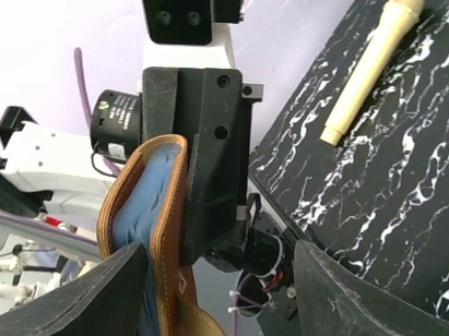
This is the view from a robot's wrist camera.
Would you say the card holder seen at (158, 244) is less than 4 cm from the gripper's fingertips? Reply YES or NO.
YES
